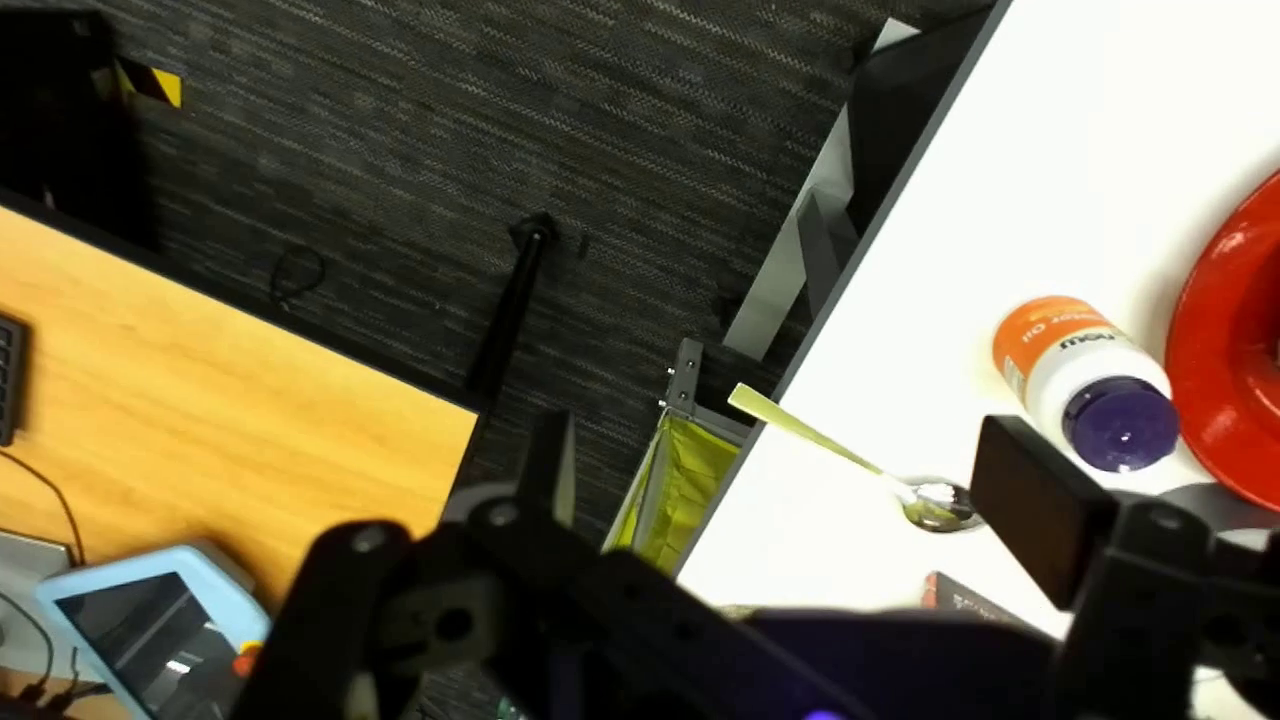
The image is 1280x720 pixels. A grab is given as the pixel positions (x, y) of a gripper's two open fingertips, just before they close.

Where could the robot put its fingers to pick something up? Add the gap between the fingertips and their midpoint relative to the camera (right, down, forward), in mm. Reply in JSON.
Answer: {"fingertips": [[1033, 429], [1166, 341]], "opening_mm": 77, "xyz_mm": [243, 14, 391]}

